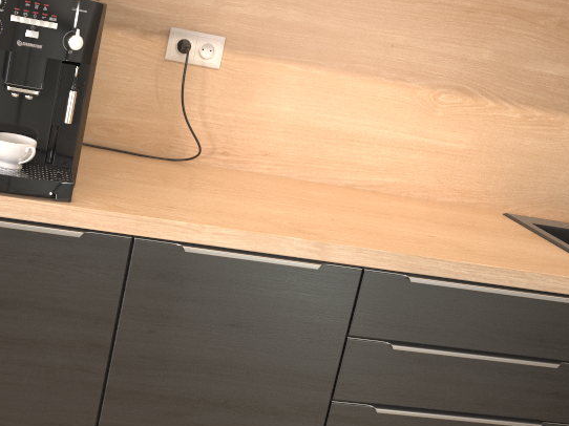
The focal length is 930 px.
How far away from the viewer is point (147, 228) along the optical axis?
6.07 ft

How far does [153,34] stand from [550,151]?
3.92 feet

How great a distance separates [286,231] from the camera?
77.9 inches

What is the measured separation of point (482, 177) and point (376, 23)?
56 cm

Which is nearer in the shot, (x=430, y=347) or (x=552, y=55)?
(x=430, y=347)

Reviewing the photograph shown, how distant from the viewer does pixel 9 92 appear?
72.6 inches

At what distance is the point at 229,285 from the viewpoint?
1.93 m

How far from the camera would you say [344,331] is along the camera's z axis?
80.2 inches

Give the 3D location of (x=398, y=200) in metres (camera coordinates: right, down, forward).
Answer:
(0.31, -0.03, 2.56)

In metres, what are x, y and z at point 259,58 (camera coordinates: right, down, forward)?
(-0.06, -0.40, 2.42)

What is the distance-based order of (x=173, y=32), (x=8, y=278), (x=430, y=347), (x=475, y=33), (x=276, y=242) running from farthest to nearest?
1. (x=475, y=33)
2. (x=173, y=32)
3. (x=430, y=347)
4. (x=276, y=242)
5. (x=8, y=278)

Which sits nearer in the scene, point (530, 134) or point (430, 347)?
point (430, 347)

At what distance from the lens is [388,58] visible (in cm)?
252

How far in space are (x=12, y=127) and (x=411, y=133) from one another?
1.16 metres

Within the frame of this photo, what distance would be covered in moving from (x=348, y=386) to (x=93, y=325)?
580mm

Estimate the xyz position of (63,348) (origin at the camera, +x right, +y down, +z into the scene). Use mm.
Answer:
(-448, 276, 1875)

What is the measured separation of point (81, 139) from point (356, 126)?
890 mm

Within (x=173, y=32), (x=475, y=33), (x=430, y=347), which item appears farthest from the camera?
(x=475, y=33)

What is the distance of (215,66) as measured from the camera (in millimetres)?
2390

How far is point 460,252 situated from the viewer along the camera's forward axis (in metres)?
2.15

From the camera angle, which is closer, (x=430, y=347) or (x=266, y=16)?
(x=430, y=347)

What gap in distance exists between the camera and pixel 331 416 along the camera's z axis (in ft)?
6.85

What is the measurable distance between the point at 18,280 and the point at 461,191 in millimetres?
1364
